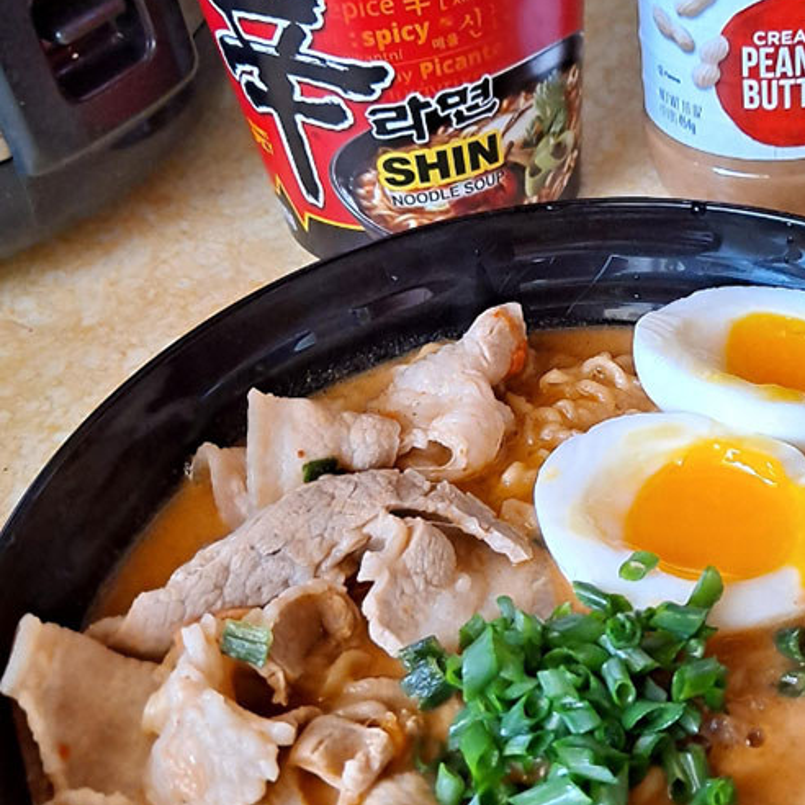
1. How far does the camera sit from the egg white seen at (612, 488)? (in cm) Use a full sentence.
The camera's distance to the egg white seen at (612, 488) comes out to 40.4 cm.
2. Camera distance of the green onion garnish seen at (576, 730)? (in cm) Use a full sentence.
The camera's distance to the green onion garnish seen at (576, 730) comes out to 35.7 cm.
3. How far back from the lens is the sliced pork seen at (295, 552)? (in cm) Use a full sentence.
In camera coordinates, the sliced pork seen at (295, 552) has a depth of 39.8 cm.
